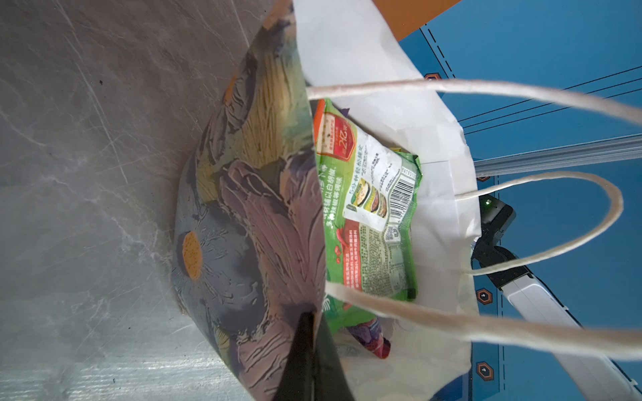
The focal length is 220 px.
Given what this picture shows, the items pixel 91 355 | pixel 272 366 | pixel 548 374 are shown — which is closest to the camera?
pixel 272 366

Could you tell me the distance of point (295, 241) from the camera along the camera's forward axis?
8.8cm

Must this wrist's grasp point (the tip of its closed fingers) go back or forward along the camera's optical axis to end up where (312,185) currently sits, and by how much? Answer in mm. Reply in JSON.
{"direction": "back", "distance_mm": 18}

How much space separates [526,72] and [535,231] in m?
0.502

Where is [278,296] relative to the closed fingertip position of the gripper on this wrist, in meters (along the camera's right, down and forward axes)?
(-0.017, -0.008, 0.007)

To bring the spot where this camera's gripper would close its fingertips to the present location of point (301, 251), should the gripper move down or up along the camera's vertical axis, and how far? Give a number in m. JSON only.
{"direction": "up", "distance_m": 0.031}

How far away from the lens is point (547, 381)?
2.029 feet

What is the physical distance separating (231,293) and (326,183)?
0.082 metres

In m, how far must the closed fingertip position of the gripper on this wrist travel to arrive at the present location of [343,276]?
0.054

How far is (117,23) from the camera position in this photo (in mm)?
244

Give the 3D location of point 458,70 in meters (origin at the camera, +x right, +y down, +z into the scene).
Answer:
(0.323, -0.266, 0.504)

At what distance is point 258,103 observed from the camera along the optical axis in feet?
0.290

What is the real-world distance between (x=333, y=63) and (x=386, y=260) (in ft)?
0.454

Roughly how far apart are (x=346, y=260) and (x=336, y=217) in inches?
1.15

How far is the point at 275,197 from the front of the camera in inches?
3.64

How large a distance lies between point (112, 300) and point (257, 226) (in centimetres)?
23.2

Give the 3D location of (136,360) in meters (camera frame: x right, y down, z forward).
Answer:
(-0.187, 0.162, 0.237)

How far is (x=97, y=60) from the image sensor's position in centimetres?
23.2

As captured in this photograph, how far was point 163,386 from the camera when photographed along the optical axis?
0.821 feet

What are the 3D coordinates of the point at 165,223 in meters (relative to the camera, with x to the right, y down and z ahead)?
(-0.173, 0.028, 0.260)

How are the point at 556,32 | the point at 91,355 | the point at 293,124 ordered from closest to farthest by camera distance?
the point at 293,124 → the point at 91,355 → the point at 556,32

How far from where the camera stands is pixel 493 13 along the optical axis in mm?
389

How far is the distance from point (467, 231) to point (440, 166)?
2.42 inches

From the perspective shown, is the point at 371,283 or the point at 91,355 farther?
the point at 91,355

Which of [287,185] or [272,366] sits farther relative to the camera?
[272,366]

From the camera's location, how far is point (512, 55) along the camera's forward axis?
0.456 metres

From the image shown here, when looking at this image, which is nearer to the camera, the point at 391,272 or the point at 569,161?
the point at 391,272
